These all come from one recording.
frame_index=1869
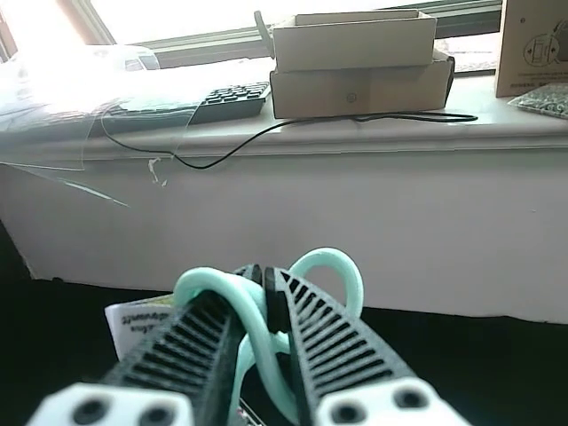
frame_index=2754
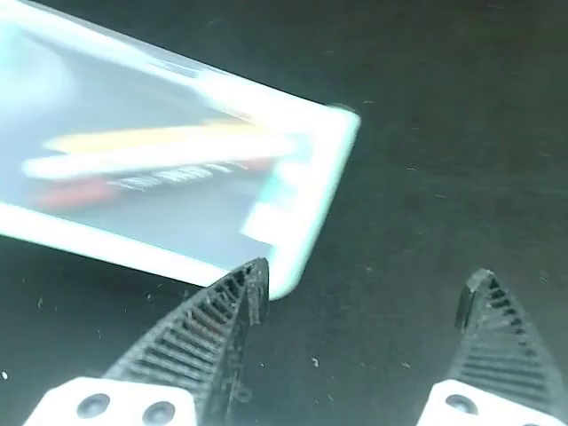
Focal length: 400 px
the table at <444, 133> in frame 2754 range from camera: 0.263 metres.
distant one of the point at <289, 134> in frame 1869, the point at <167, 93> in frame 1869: The point at <167, 93> in frame 1869.
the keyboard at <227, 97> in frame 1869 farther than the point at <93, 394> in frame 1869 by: 0.346 metres.
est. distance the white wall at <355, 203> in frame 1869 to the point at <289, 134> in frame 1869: 0.099 metres.
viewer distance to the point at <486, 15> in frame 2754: 0.269 metres.
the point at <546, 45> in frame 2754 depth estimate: 0.268 metres.
